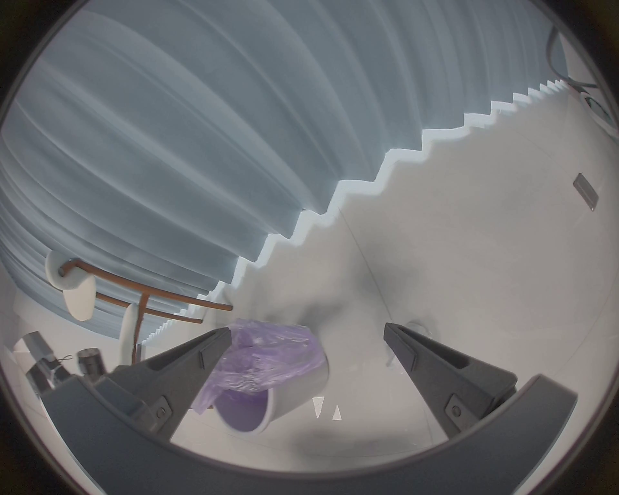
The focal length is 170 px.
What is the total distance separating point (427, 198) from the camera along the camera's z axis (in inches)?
15.14

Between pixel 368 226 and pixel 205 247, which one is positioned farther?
pixel 205 247

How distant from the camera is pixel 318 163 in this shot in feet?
1.535

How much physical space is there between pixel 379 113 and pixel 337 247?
16.59 inches

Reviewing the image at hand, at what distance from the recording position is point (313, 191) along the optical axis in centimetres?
51.1

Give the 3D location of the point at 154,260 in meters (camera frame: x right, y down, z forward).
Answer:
(-0.684, 0.053, 0.578)

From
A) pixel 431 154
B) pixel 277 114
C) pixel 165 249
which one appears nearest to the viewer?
pixel 277 114

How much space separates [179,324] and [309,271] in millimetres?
1244

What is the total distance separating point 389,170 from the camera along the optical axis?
49.1 centimetres

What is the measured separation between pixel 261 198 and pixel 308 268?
0.273 metres

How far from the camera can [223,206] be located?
21.68 inches

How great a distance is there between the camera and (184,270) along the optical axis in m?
0.697

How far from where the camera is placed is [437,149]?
0.404 meters

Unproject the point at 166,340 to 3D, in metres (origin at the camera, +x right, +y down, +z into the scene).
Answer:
(-1.312, 0.848, 1.122)

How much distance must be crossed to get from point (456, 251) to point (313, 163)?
0.436 meters

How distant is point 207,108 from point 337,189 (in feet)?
1.573

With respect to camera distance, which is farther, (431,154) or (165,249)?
(165,249)

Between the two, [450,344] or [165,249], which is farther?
[165,249]

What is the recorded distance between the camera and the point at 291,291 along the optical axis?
0.560m

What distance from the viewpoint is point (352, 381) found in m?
0.335

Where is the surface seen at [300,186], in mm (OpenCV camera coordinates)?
(-24, -188, 493)

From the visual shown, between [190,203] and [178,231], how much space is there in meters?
0.169

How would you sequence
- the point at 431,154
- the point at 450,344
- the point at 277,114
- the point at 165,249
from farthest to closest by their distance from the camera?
the point at 165,249 > the point at 431,154 > the point at 277,114 > the point at 450,344
